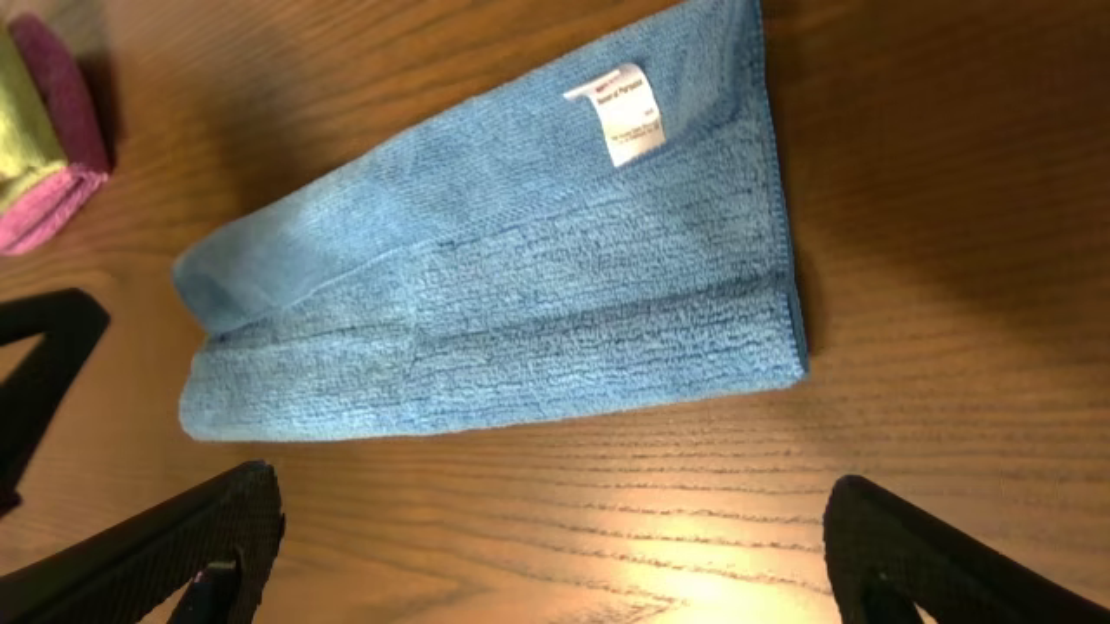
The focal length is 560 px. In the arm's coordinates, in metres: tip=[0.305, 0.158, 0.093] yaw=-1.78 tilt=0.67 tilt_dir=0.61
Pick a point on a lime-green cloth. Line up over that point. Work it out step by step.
Lime-green cloth: at (32, 156)
Where the gripper would land: (709, 418)
Offset right in the picture ~ -0.397 m
Offset up in the picture ~ 0.129 m
Picture right, in the arm's axes = (cos(yaw), sin(yaw)) = (cos(-1.78), sin(-1.78)) = (-0.208, -0.978)
Picture up, in the arm's axes = (-sin(yaw), cos(yaw)) = (0.978, -0.208)
Move = offset right * picture right + offset up * picture up = -0.397 * (-0.208, -0.978) + 0.129 * (0.978, -0.208) = (0.209, 0.361) m
Goal = tip + move = (0.305, 0.158) + (0.209, 0.361) = (0.514, 0.519) m
Length of the move = sqrt(0.209**2 + 0.361**2) = 0.417 m
Lined up to begin with (within 0.02 m)? 0.417 >= 0.02, so no
